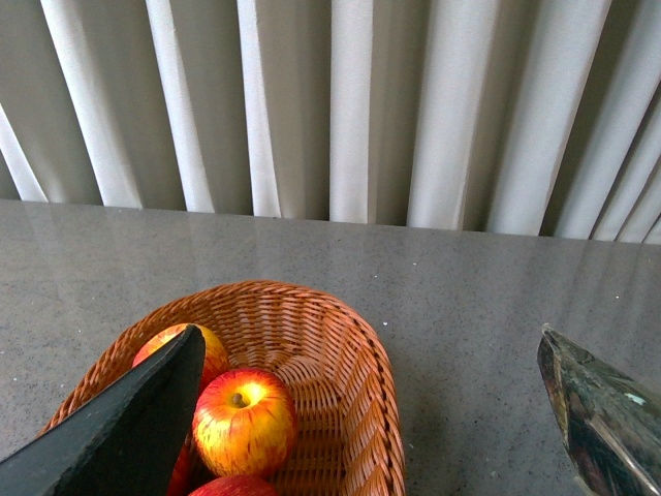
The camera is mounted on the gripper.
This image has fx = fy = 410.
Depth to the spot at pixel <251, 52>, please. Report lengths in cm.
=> approx. 52.8 cm
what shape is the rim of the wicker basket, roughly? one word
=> Oval
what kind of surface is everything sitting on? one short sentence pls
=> It's a grey speckled surface, like a tabletop or counter.
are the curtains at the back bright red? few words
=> No, they're white or light grey.
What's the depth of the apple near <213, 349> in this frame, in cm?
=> approx. 32.7 cm
